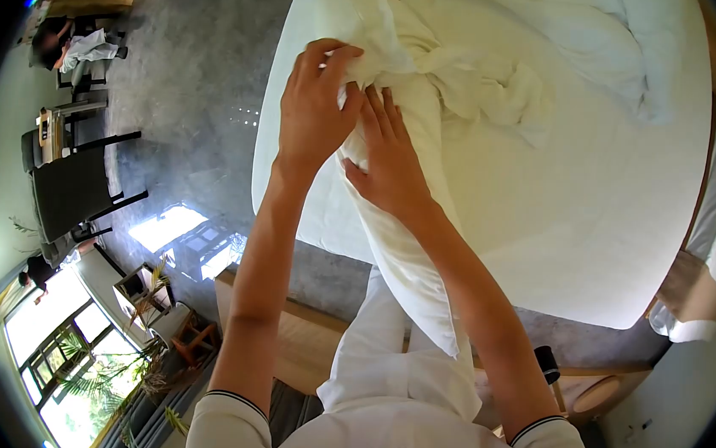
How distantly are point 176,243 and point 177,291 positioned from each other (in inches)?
19.81

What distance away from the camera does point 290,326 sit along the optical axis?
1.782 meters

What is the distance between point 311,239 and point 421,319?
46.0 cm

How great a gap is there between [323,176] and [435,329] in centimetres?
47.9

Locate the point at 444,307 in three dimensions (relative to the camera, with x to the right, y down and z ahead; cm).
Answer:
(14.2, 14.0, 40.1)

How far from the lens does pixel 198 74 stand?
4.048ft

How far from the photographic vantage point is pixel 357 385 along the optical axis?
52.1 cm

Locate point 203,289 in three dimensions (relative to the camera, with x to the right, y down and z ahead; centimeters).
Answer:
(-167.0, 71.4, 239.9)

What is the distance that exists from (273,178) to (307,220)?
1.532 feet

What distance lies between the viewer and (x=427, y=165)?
42.6 centimetres

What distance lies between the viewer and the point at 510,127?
0.502 meters

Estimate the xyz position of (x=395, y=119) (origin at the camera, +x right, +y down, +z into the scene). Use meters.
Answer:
(0.054, -0.154, 0.360)

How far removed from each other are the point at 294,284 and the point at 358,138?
1.551 meters

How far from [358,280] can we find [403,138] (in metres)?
1.255

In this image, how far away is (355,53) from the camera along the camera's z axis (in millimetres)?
265

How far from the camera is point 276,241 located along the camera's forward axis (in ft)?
1.067

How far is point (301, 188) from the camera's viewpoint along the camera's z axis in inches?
12.55

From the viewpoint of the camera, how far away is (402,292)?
18.36 inches
